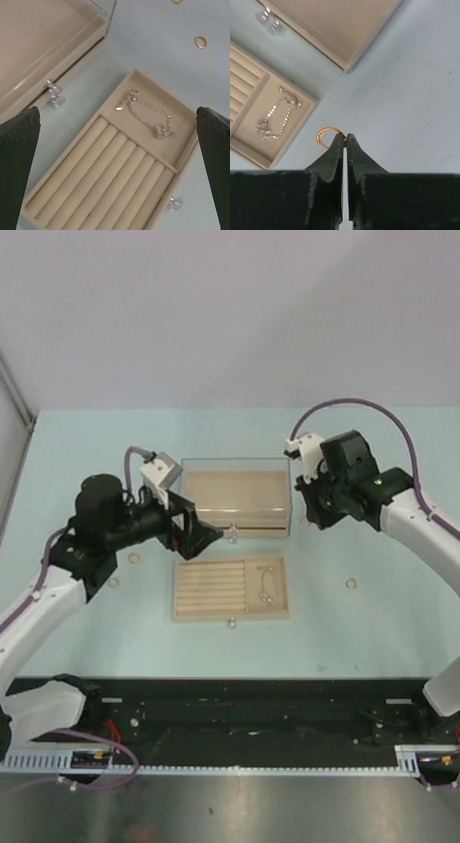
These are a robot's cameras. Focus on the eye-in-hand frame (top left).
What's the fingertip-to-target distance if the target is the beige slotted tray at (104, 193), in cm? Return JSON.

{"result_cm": 20.9}

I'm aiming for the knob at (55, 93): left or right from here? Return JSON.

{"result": "left"}

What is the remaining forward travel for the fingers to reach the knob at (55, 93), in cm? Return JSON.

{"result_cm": 11.6}

